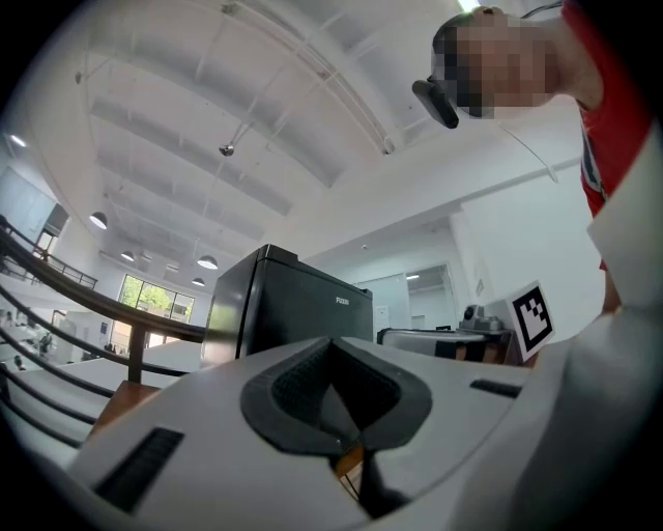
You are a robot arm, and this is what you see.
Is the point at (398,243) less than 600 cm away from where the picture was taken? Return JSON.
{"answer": true}
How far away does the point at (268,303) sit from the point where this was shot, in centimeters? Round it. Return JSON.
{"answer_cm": 24}
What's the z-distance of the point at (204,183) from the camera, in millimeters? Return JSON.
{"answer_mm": 2750}
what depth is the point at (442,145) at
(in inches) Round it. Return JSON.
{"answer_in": 61}
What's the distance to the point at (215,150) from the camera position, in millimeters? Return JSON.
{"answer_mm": 2216}
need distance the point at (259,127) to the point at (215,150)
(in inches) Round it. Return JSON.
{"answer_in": 45}
